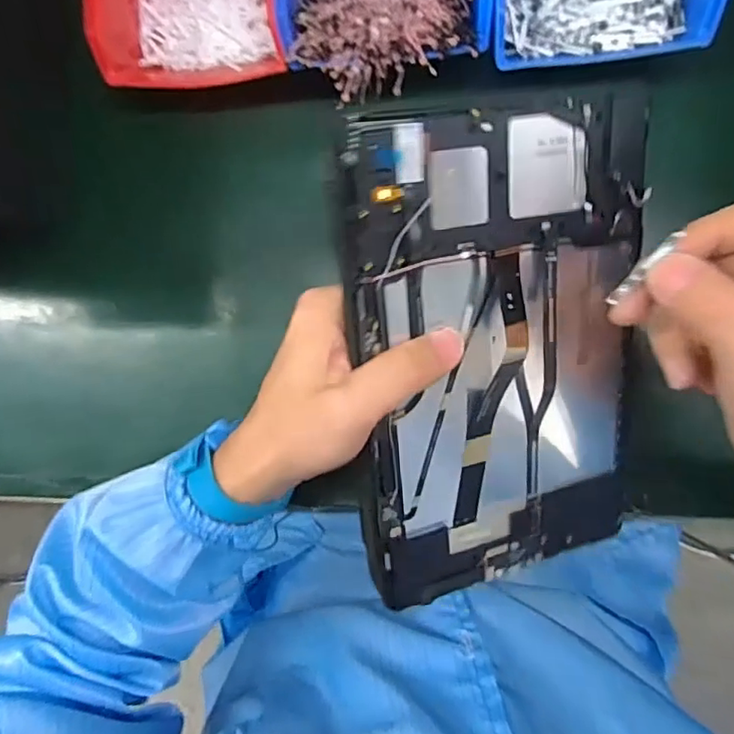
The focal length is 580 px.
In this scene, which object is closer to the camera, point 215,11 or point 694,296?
point 694,296

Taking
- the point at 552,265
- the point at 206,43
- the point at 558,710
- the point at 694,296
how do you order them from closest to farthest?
the point at 694,296 < the point at 552,265 < the point at 558,710 < the point at 206,43

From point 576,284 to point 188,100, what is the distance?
0.32 metres

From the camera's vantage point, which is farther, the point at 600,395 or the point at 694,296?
the point at 600,395

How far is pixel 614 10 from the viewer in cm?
35.0

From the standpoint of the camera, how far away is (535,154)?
25.5cm

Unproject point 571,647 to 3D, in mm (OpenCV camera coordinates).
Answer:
(123, 169, 352)

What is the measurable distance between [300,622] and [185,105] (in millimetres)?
392

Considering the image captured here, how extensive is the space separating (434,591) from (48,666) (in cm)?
21.5

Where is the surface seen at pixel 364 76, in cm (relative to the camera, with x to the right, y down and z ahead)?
(-0.2, -17.4, 35.1)

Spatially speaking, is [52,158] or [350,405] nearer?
[350,405]

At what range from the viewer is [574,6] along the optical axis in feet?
1.17

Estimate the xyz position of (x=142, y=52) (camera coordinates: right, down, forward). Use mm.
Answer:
(-155, -218, 404)

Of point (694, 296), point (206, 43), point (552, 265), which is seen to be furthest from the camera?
point (206, 43)

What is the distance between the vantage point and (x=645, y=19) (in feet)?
1.14

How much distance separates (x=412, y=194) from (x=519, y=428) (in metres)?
0.13

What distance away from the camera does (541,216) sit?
0.867ft

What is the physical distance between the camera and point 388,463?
0.28 metres

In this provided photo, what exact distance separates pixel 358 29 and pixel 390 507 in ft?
0.91

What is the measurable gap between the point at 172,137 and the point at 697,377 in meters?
0.39

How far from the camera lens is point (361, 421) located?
24.6 cm

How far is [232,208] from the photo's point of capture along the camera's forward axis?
0.48 m

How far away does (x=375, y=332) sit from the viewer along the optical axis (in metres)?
0.25
